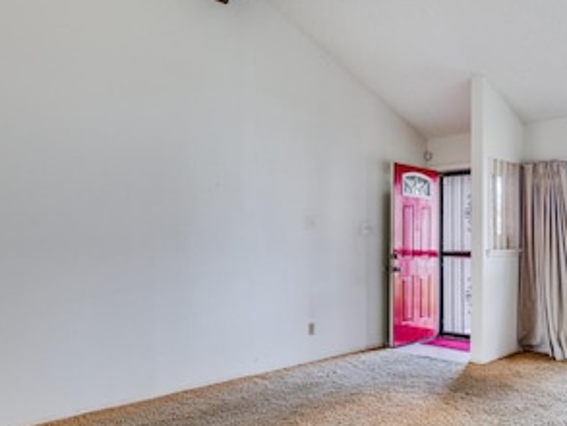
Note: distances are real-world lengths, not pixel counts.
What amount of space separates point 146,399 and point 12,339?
98cm

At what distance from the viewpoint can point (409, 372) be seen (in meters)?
4.48

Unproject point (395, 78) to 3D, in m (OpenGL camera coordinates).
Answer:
(1.09, 1.28, -5.24)

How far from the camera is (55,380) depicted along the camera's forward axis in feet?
11.8

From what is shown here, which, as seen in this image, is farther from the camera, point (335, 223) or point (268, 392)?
point (335, 223)

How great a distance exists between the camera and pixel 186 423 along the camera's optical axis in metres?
3.46

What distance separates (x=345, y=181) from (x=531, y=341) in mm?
2398

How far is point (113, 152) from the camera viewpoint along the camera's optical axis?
3897 mm

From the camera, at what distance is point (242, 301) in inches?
177

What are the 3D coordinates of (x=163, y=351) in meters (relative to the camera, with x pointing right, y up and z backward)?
(-0.84, -1.01, -4.05)

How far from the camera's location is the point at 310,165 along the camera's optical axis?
503 cm

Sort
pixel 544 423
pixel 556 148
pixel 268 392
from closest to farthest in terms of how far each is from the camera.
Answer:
pixel 544 423
pixel 268 392
pixel 556 148

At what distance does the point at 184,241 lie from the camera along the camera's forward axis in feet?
13.7

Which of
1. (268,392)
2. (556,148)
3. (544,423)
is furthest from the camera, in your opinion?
(556,148)

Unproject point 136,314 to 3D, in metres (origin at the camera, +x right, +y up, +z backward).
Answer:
(-1.00, -0.72, -3.94)

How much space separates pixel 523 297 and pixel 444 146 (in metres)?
1.88

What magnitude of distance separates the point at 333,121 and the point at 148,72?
6.00 feet

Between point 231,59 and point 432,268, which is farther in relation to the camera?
point 432,268

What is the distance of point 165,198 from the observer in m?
4.11

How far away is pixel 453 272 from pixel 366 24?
126 inches

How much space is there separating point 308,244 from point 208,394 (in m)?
1.59

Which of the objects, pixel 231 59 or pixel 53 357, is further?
pixel 231 59

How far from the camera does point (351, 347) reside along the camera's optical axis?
17.3ft
